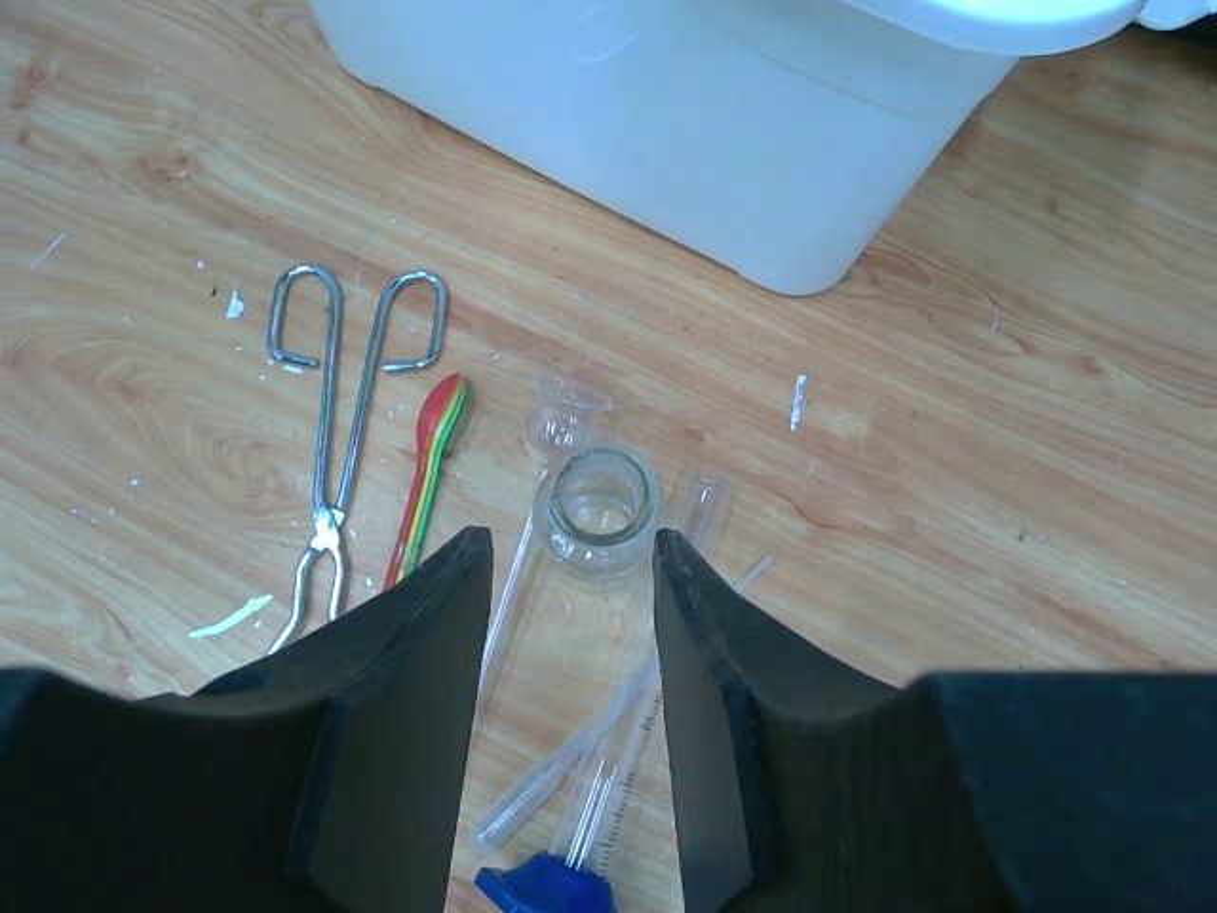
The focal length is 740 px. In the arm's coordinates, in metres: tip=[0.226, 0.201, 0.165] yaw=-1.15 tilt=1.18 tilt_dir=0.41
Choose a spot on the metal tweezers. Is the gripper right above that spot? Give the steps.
Metal tweezers: pixel (328, 512)
Where the gripper would land: (579, 620)
Gap right in the image ≈ -0.103 m
Gap up in the image ≈ 0.042 m
Image right, in the arm's axes = (cos(yaw), sin(yaw)) = (cos(-1.15), sin(-1.15)) = (0.408, -0.913)
Image up, in the arm's axes = (-sin(yaw), cos(yaw)) = (0.913, 0.408)
Move = gap right × image right + gap up × image up = -0.103 × (0.408, -0.913) + 0.042 × (0.913, 0.408) = (-0.004, 0.111) m
New position = tip + move = (0.226, 0.201) + (-0.004, 0.111) = (0.222, 0.312) m
Distance to move = √((-0.004)² + 0.111²) = 0.111 m
Lined up (within 0.02 m)? 0.111 ≥ 0.02, so no
